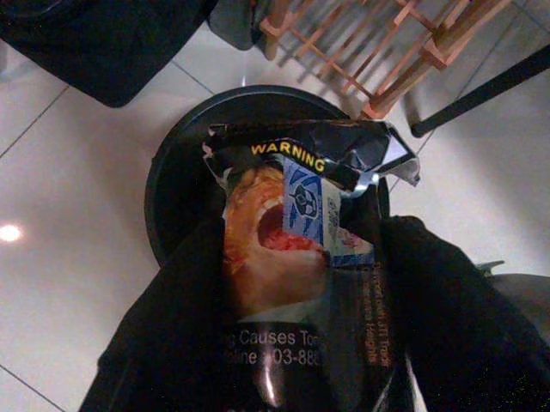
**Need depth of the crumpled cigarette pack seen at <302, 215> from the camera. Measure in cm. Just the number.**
9.1

